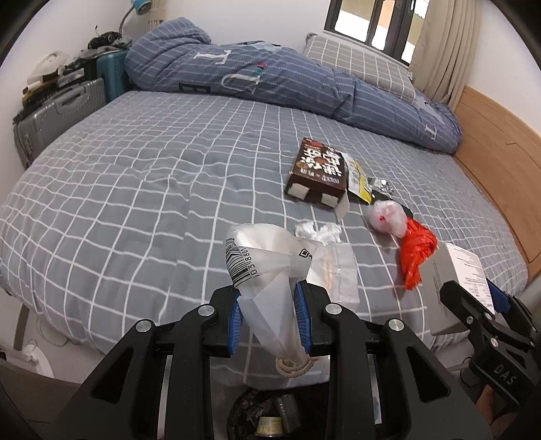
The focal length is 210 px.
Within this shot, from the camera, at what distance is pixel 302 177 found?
0.311m

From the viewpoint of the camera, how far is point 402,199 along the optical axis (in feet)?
1.361

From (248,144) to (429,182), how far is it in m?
0.616

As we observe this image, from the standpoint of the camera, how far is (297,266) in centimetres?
10.6

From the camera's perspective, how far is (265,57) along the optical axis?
640mm

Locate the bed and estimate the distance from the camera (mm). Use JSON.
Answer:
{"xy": [135, 176], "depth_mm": 301}

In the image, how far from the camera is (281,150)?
454 mm

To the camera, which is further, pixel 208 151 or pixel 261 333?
pixel 208 151

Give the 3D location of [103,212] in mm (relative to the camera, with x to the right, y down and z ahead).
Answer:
(-241, -15, 234)

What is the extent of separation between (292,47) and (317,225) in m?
1.186

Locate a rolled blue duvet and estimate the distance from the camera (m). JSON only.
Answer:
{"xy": [271, 78], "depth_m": 0.667}

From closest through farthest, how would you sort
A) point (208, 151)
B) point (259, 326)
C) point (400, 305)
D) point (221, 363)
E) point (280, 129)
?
point (259, 326) < point (221, 363) < point (400, 305) < point (208, 151) < point (280, 129)

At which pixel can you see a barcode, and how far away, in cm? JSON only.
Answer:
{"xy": [240, 264], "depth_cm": 10.1}

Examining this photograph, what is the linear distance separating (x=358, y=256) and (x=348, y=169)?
0.173 m

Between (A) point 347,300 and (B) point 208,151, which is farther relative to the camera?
(B) point 208,151

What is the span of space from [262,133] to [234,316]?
514 mm

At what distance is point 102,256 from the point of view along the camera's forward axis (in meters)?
0.197

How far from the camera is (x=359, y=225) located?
32.3 cm

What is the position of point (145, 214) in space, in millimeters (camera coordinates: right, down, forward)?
(-172, -12, 255)

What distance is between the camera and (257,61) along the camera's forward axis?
2.109 ft
